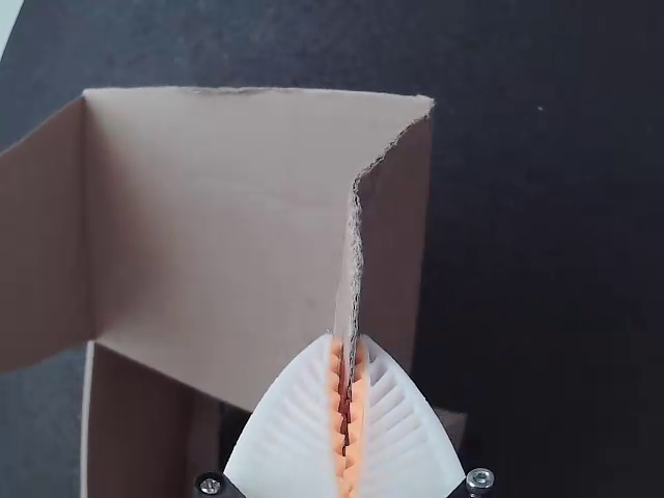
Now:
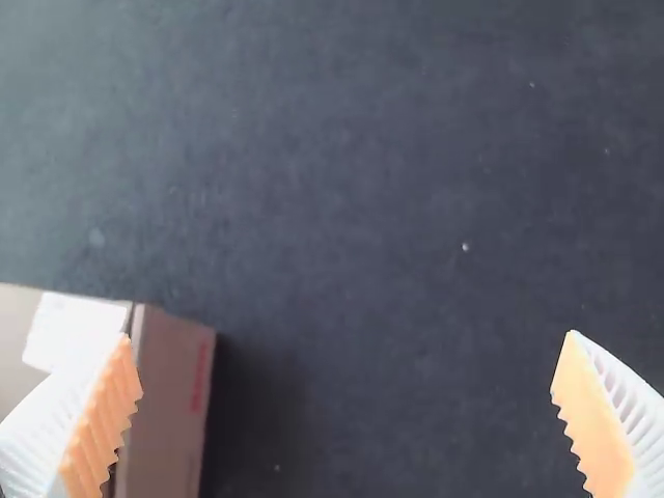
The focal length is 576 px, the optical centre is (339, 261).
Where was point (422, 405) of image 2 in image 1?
out of view
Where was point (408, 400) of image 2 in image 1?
out of view
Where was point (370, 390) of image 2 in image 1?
out of view
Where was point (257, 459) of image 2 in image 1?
out of view
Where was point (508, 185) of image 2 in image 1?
out of view
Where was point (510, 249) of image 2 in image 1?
out of view
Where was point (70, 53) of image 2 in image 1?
out of view
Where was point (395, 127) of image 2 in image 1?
out of view
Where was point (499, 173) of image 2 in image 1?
out of view
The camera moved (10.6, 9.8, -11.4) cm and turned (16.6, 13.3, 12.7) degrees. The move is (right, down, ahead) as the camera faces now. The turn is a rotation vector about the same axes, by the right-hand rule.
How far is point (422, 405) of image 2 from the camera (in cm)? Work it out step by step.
In image 1: out of view, so can't triangulate
Estimated depth ~ 31.6 cm
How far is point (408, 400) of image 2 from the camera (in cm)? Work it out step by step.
In image 1: out of view, so can't triangulate
Estimated depth ~ 31.9 cm
